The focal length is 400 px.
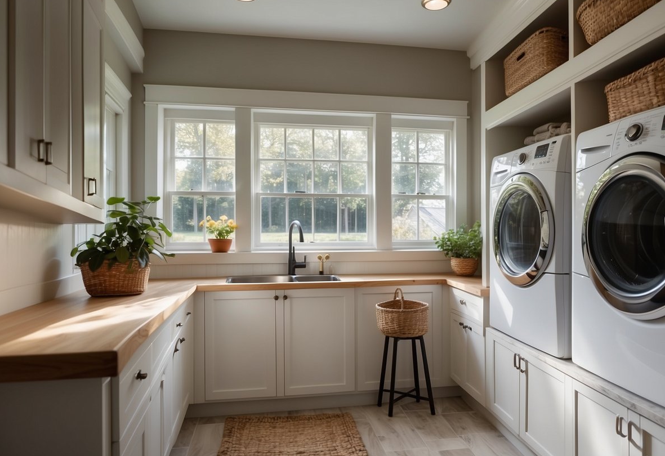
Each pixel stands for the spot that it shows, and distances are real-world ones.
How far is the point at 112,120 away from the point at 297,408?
7.66 feet

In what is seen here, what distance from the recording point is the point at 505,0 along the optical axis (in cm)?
263

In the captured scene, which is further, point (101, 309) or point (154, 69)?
point (154, 69)

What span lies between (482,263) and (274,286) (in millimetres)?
1363

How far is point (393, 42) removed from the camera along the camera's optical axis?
3.22 m

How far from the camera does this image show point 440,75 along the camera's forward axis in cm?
335

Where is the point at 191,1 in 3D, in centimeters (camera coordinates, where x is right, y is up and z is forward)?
(-93, 150, 262)

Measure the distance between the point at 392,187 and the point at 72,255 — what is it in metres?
2.32

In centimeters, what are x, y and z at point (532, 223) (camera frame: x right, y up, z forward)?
(100, 2, 199)

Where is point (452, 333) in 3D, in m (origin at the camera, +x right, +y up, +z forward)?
(0.85, -0.75, 2.83)

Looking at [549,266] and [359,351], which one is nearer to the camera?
[549,266]

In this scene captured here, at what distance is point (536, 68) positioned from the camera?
2.17m

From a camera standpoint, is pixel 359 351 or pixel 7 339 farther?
pixel 359 351

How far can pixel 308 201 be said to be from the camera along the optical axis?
327 centimetres

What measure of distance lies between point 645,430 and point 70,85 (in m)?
2.38

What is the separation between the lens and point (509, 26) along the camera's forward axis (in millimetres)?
2507

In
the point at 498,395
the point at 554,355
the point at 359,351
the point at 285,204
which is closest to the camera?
the point at 554,355

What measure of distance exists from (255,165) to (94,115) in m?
1.51

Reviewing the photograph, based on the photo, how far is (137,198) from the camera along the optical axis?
2.93m

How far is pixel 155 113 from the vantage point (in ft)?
9.71

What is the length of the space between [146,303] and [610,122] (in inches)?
84.5

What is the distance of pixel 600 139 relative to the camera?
1.57 metres

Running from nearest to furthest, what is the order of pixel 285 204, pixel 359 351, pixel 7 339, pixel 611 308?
1. pixel 7 339
2. pixel 611 308
3. pixel 359 351
4. pixel 285 204
